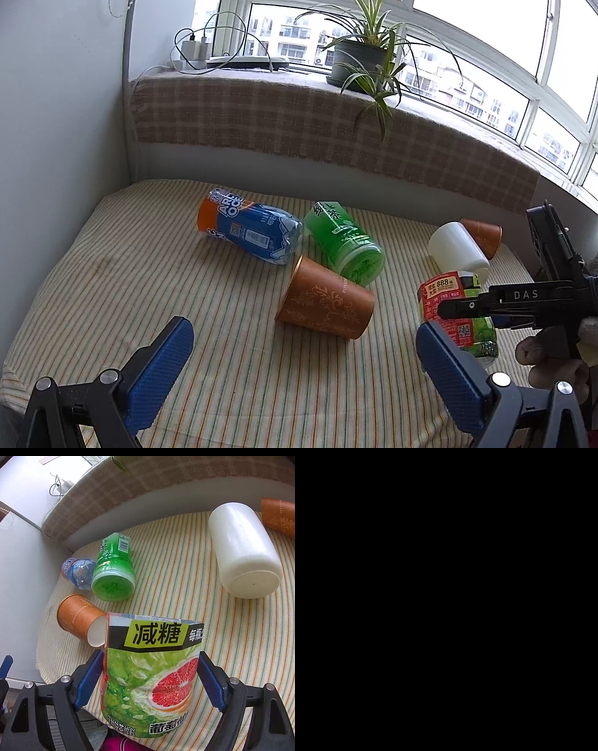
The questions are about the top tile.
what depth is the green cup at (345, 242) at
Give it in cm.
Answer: 30.7cm.
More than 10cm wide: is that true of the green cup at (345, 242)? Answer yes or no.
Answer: no
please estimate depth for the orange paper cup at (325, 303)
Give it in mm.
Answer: I'd say 238mm.
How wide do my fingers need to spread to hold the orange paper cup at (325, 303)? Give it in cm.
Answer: 5.8cm wide.
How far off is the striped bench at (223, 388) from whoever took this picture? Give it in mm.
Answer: The depth is 207mm.
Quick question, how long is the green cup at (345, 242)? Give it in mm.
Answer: Around 127mm, longest side.
